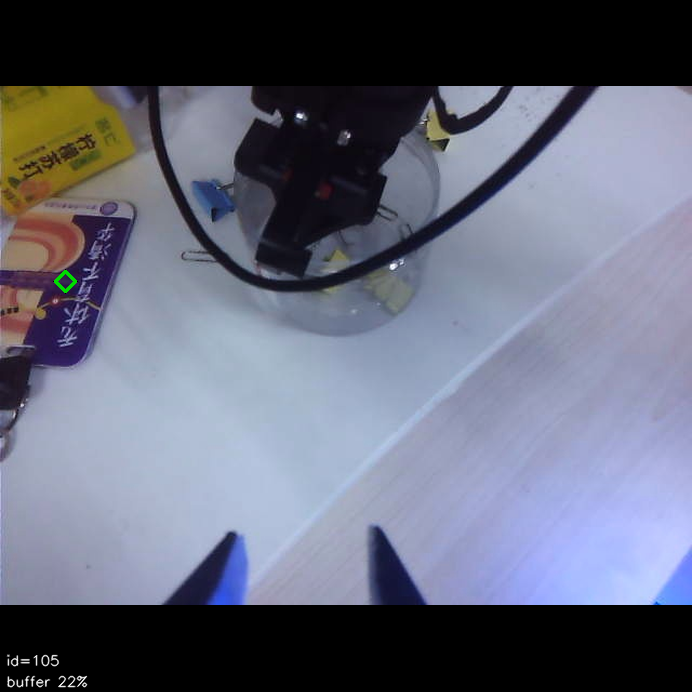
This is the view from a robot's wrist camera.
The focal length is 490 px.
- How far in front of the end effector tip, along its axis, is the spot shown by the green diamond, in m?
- 0.20 m.
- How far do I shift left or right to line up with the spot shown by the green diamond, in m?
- Left by 0.16 m.
